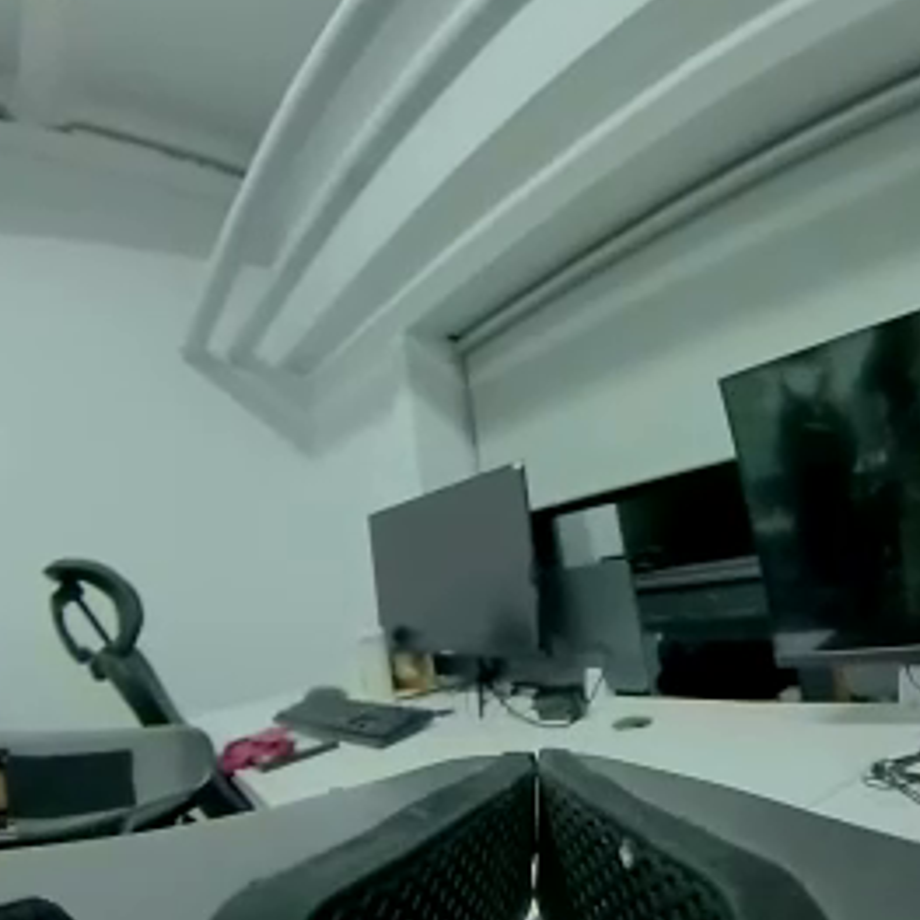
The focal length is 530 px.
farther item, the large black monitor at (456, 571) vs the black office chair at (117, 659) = the large black monitor
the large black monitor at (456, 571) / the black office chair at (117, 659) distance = 25.1 inches
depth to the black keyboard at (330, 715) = 38.9 inches
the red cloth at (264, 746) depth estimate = 32.1 inches
